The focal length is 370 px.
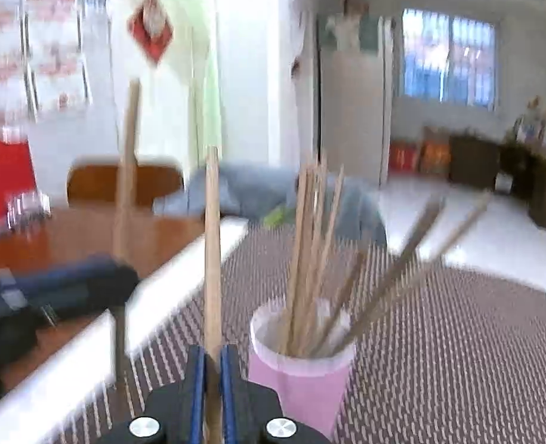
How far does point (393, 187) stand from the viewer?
3879mm

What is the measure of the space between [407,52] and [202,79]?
2.894 meters

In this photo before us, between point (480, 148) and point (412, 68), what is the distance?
4.001 feet

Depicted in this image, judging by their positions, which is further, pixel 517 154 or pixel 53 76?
pixel 517 154

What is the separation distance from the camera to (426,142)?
4.151 metres

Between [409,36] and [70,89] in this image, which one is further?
[409,36]

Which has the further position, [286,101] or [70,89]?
[286,101]

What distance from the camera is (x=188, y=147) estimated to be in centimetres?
243.7

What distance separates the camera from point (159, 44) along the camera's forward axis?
1.865 m

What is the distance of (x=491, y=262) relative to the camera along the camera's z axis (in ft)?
8.094

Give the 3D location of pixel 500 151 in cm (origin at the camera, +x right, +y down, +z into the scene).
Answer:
(271.1, -90.0, 374.3)

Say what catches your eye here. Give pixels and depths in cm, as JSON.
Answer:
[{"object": "dotted tablecloth", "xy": [479, 374], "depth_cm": 40.2}]

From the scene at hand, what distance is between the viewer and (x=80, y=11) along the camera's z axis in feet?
3.927

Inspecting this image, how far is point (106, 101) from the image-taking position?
153.1cm

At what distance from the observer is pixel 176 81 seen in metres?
2.140

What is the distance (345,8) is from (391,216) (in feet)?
8.870

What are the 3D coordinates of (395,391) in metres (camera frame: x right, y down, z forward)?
(0.148, 0.186, 0.377)

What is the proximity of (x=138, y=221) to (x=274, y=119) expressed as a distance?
1752 mm
